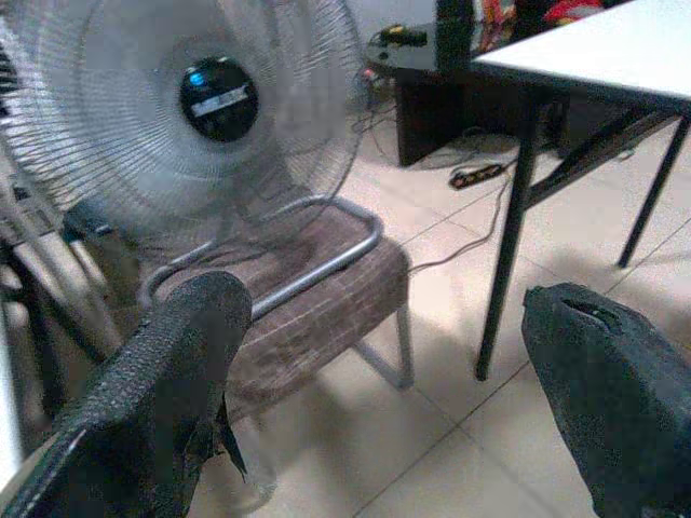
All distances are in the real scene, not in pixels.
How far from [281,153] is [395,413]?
583mm

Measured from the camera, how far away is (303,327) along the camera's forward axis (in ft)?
2.053

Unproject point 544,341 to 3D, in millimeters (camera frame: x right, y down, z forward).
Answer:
(41, 17, 91)

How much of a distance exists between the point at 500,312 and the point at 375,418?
1.079ft

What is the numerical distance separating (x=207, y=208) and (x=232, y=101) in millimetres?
135

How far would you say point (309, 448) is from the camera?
868mm

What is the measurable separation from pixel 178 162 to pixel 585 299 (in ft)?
1.645

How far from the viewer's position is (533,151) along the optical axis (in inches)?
24.36

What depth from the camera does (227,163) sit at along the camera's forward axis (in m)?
0.539

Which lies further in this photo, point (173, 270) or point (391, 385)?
point (391, 385)

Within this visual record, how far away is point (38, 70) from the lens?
16.76 inches

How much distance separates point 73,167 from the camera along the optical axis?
461mm

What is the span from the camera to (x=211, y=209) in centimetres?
55.7

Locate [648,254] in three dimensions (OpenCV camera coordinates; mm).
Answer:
(783, -16, 1137)

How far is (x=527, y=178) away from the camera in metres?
0.643

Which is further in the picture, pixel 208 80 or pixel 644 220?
pixel 644 220

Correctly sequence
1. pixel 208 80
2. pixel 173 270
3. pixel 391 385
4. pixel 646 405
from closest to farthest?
pixel 646 405 < pixel 208 80 < pixel 173 270 < pixel 391 385

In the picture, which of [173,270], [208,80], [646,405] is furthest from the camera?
[173,270]

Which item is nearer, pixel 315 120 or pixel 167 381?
pixel 167 381

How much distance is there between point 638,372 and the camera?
0.212 feet

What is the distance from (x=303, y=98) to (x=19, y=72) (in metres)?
0.293

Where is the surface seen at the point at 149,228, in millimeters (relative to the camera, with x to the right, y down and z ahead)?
(-231, -37, 517)

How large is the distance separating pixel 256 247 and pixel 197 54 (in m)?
0.278
